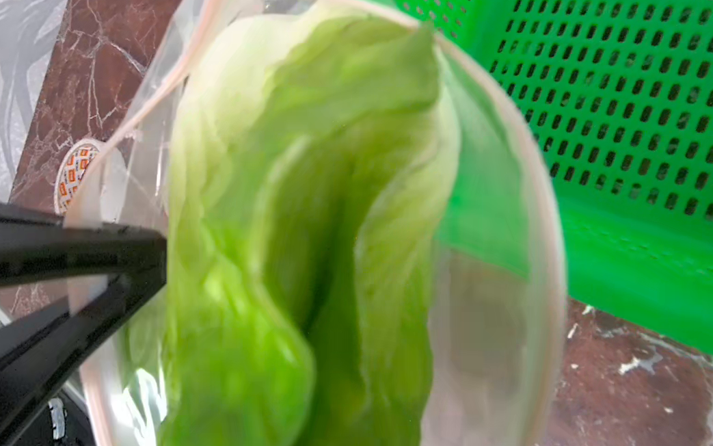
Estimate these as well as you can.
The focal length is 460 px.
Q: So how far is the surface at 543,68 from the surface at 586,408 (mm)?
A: 162 millimetres.
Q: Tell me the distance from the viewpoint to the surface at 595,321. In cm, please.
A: 27.2 centimetres.
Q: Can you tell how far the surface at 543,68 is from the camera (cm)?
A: 28.7 centimetres.
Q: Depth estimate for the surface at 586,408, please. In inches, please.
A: 10.6 inches.
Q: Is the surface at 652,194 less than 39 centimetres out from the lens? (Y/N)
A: Y.
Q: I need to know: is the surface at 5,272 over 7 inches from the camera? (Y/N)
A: N.
